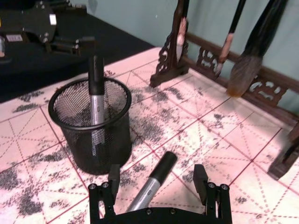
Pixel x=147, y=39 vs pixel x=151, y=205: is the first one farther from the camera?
yes
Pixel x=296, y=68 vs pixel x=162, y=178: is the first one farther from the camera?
yes
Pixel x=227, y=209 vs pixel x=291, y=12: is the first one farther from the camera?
no
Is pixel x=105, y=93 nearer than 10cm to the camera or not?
no
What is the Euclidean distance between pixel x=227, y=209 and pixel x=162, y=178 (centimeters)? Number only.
12
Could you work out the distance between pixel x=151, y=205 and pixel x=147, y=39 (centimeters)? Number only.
48
